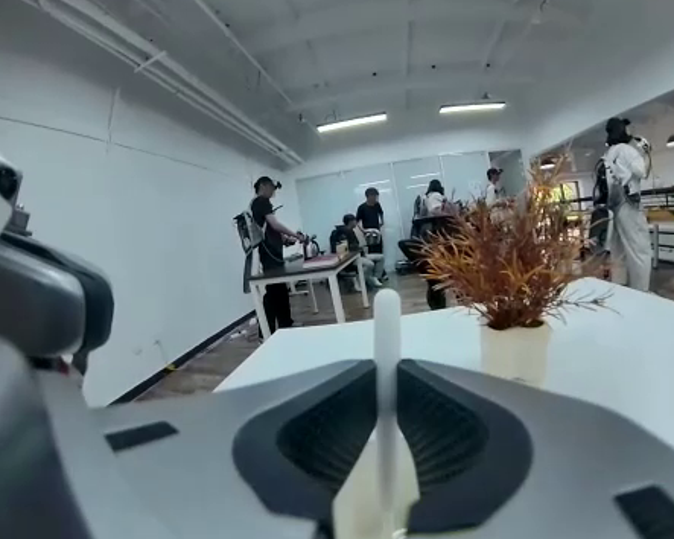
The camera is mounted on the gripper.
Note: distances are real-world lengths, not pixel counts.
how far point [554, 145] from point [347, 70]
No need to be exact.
155 inches
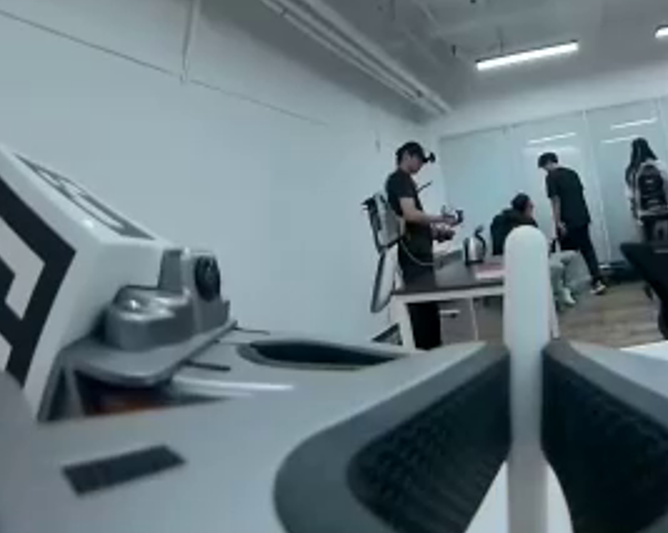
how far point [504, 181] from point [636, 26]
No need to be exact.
113 inches
